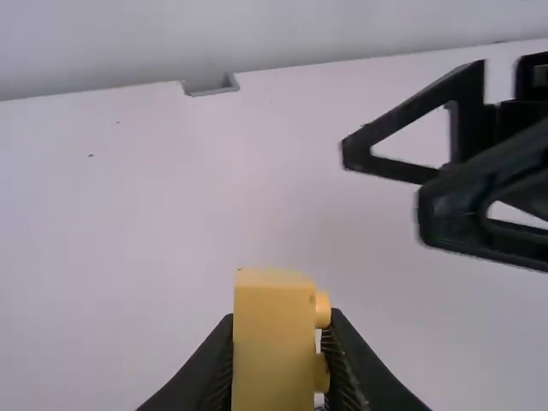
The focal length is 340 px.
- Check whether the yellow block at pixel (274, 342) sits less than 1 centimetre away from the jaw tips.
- No
